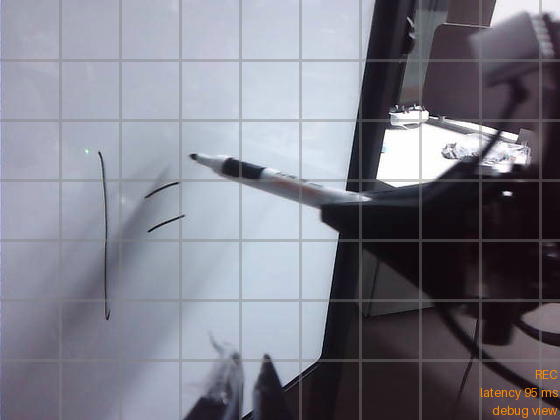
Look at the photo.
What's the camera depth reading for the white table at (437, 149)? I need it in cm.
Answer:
124.4 cm
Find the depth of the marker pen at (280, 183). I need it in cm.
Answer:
24.5 cm
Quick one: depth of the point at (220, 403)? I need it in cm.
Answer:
7.9 cm
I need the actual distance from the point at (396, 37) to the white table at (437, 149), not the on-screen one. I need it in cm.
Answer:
92.8 cm
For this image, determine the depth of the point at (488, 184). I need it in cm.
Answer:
18.8 cm
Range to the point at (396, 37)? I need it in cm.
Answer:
39.0 cm
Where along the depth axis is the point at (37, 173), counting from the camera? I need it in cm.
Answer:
22.7 cm
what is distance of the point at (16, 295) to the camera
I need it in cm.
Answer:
24.3 cm
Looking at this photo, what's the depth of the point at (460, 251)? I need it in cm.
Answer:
18.0 cm
